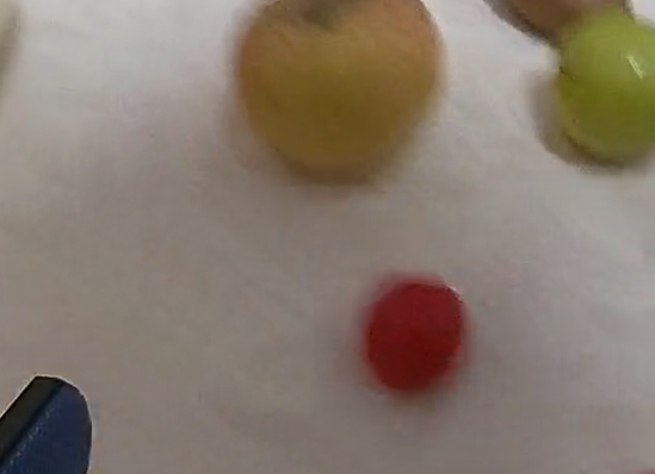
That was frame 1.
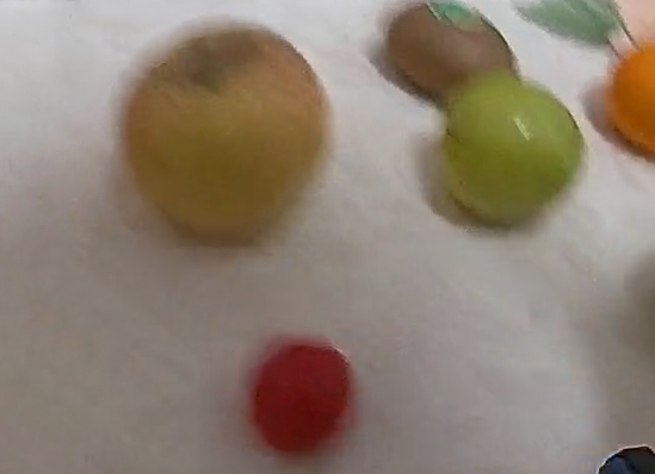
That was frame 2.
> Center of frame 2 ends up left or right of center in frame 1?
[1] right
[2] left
1
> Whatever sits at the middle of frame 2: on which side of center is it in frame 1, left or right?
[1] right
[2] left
1
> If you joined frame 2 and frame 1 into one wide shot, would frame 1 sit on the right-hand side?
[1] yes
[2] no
2
